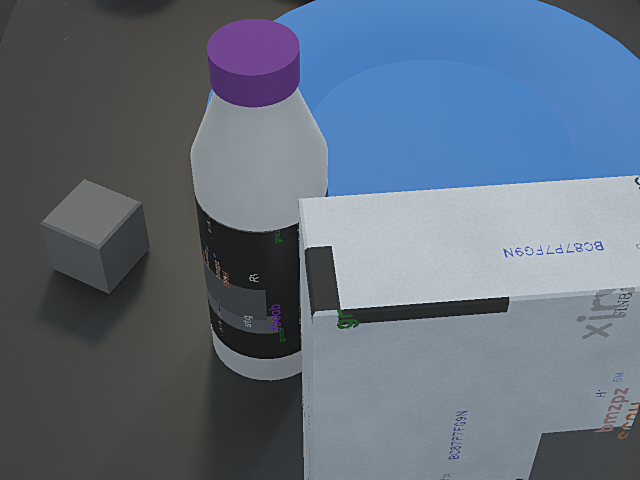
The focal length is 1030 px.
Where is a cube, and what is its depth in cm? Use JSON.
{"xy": [96, 235], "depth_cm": 44.1}
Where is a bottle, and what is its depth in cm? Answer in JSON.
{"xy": [255, 195], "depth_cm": 35.0}
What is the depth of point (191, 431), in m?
0.41
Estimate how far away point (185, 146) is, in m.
0.53
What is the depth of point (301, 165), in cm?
35.2
